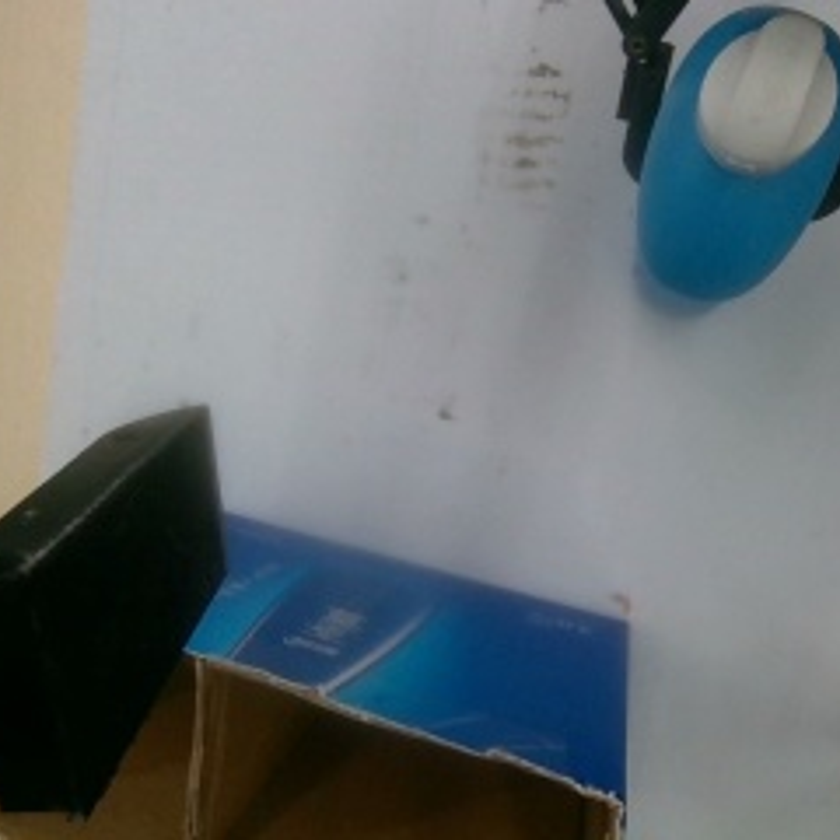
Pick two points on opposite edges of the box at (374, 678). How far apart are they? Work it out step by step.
Real span ≈ 17.4 cm
Endpoints: (197, 678), (624, 678)
Span in the image = 624 - 197 = 427 px
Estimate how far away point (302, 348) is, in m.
0.419
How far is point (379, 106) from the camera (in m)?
0.397
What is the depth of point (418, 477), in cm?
41.3
